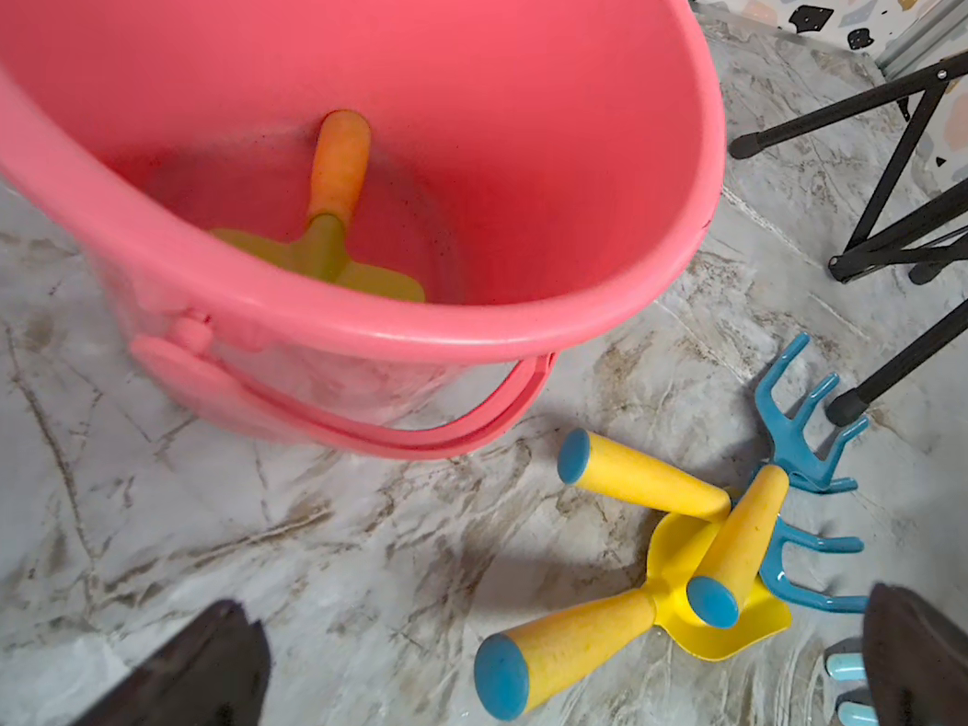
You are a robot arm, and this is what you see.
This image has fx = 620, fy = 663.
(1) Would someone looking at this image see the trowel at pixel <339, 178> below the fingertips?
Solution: No.
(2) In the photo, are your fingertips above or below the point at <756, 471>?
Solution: The fingertips appear below the point at <756, 471> in the photo.
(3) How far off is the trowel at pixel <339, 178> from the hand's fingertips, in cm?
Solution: Close to 21.9 centimeters.
